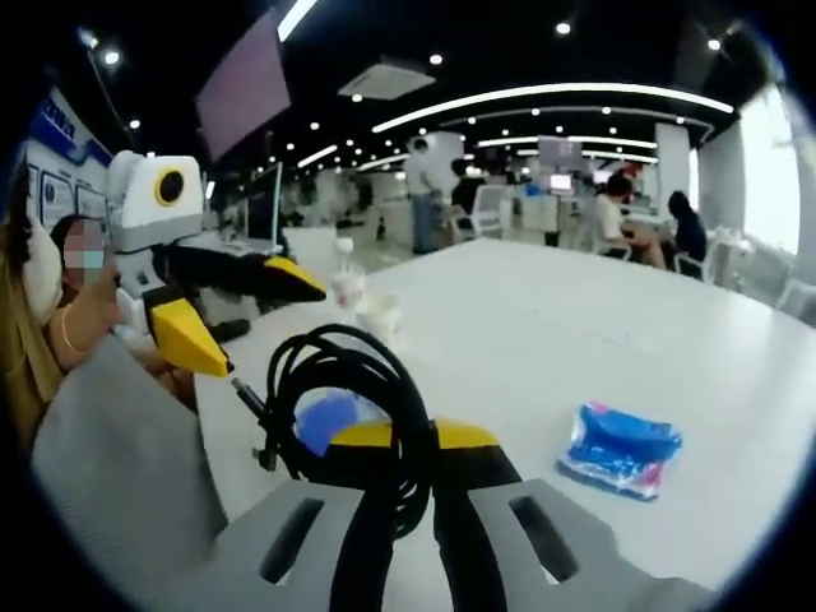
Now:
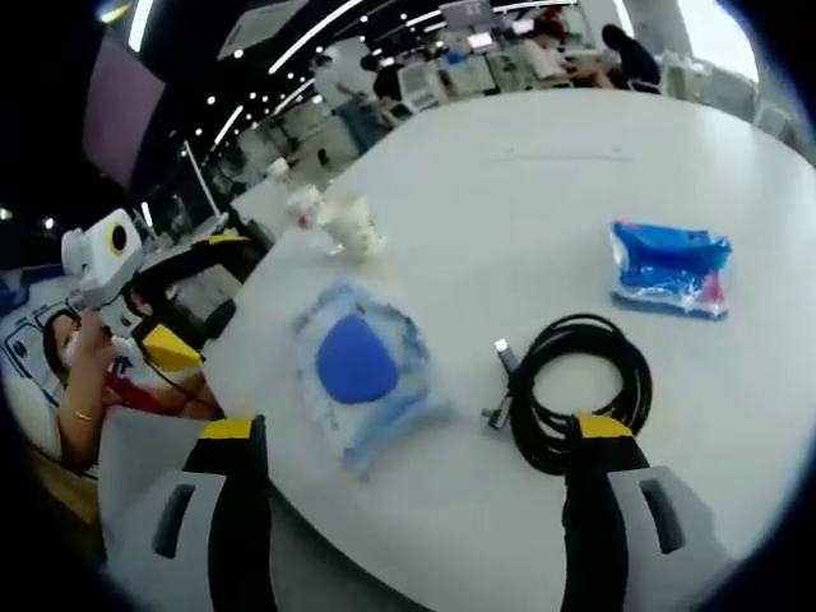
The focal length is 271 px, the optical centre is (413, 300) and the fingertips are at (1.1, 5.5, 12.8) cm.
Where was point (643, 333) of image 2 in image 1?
[571, 498]
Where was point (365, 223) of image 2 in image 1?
[391, 328]
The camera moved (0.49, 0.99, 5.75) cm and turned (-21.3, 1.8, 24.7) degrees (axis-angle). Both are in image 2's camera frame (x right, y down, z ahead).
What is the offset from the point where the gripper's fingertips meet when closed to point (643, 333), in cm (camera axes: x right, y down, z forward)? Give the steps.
In image 1: (571, 498)
Lens distortion: too large to triangulate
Depth by eye ~ 15.5 cm
Right of the camera ~ 18.1 cm
Down from the camera ~ 2.6 cm
From the fingertips = (right, down, depth) - fingertips = (18.1, 2.6, 15.5) - (1.1, 5.5, 12.8) = (17.0, -2.9, 2.7) cm
Would the fingertips close on that exact spot? no
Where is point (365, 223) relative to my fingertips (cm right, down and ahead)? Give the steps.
In image 1: (391, 328)
Lens distortion: too large to triangulate
Depth by eye ~ 33.5 cm
Right of the camera ~ -6.2 cm
Down from the camera ~ -9.9 cm
From the fingertips = (right, down, depth) - fingertips = (-6.2, -9.9, 33.5) - (1.1, 5.5, 12.8) = (-7.3, -15.4, 20.7) cm
Would the fingertips close on that exact spot? no
